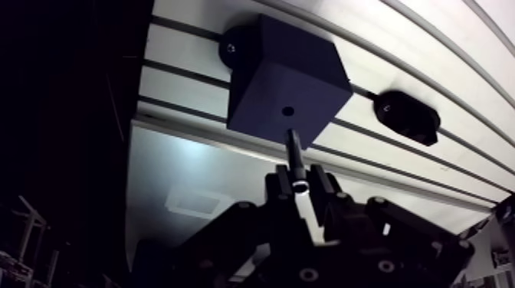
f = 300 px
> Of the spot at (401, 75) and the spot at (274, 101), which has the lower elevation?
The spot at (401, 75)
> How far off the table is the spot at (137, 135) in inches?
About 0.6 inches
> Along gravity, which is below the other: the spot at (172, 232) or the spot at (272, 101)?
The spot at (172, 232)
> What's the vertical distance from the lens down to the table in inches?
About 9.1 inches
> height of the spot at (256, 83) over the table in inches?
About 2.8 inches
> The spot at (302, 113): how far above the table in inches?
About 2.7 inches
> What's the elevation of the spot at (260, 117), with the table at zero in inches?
About 2.8 inches
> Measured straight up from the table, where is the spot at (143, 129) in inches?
About 0.6 inches
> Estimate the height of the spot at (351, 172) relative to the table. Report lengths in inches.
About 0.0 inches
